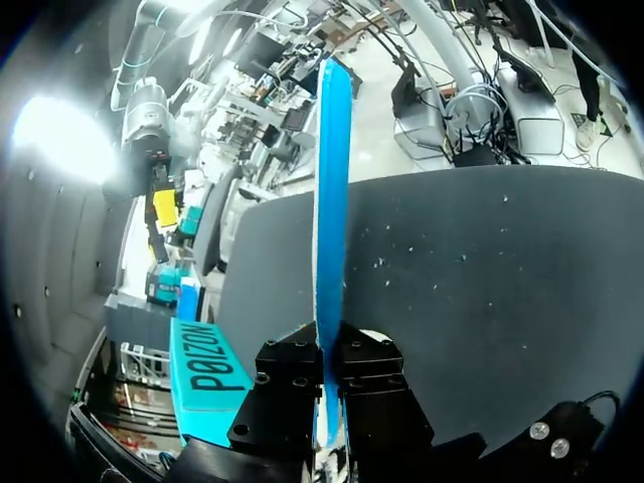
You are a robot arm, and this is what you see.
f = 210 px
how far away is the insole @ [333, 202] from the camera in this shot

68 mm

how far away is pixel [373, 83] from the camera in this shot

1558 mm

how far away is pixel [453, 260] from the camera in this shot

157 mm

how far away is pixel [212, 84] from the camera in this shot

1180 mm

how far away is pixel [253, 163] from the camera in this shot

2768 mm

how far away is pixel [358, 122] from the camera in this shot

1552 mm

